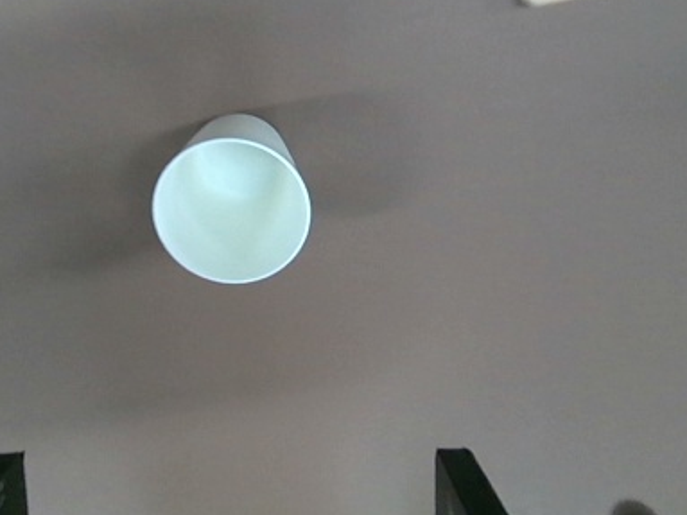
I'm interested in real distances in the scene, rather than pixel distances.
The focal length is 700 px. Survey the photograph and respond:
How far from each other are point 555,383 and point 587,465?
82mm

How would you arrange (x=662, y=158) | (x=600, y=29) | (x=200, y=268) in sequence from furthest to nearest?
(x=662, y=158) > (x=600, y=29) > (x=200, y=268)

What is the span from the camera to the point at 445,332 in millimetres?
470

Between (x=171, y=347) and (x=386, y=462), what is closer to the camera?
(x=171, y=347)

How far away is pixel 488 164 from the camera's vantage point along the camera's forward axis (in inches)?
16.44

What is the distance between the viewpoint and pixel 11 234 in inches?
16.05

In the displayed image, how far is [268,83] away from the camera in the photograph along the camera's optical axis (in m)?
0.382

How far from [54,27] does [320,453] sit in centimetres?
33.4

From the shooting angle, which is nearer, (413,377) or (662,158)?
(662,158)

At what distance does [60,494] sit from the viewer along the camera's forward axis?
0.504 m

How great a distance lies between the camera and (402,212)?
1.400 ft

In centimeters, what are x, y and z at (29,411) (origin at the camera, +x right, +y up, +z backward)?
(-21.7, -10.7, -46.8)

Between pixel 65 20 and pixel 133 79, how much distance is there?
0.156ft

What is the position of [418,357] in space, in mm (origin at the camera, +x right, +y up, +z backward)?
(49, -66, -477)

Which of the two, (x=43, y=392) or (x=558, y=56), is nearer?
(x=558, y=56)

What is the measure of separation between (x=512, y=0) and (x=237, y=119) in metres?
0.162

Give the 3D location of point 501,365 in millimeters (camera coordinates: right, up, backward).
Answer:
(105, -72, -486)

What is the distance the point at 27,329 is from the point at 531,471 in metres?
0.370

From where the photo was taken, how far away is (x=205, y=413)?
482 millimetres

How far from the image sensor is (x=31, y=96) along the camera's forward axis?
0.371 meters

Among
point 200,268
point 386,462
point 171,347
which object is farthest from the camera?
point 386,462

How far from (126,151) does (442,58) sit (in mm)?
188

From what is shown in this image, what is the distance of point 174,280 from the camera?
43.4 cm
